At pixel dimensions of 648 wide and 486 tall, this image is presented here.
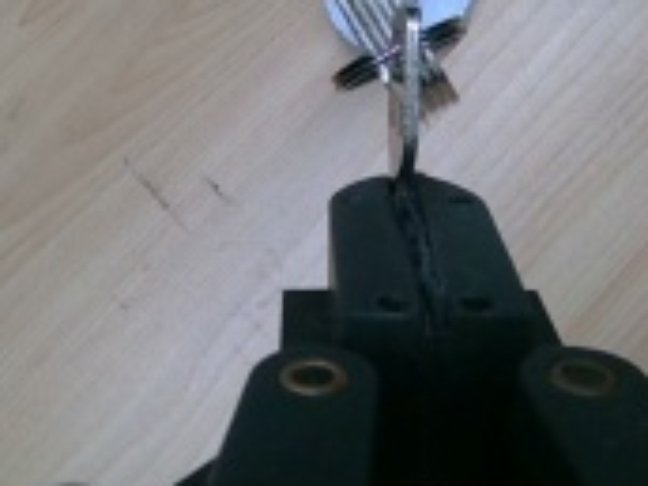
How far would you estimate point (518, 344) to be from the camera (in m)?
0.079

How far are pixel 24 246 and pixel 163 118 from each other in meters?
0.082

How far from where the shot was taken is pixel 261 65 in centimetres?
33.6

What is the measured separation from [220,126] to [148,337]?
0.092 metres

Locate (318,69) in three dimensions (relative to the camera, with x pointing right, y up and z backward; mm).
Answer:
(-2, 71, -331)

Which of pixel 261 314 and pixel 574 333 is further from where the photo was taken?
pixel 261 314

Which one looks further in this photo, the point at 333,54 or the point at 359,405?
the point at 333,54

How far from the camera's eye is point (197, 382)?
1.100 feet

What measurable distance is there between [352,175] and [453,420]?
25.1 centimetres

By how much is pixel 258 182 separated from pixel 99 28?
9.9 centimetres

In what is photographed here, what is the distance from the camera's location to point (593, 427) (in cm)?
6.7

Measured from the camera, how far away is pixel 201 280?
1.105 feet

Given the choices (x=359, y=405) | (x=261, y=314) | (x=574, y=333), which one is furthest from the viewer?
(x=261, y=314)

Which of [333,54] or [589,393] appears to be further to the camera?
[333,54]

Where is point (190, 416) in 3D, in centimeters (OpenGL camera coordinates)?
(-5.4, -7.0, -33.5)

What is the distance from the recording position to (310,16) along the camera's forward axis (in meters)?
0.333

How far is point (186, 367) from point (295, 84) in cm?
12.4

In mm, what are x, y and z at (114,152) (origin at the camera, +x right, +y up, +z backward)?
(-89, 39, -345)

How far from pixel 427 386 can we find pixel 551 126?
255mm

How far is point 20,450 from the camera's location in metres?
0.347

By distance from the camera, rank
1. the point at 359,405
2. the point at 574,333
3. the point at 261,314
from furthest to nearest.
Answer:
the point at 261,314
the point at 574,333
the point at 359,405

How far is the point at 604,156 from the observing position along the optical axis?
311 mm

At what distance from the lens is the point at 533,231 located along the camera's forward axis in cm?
31.5
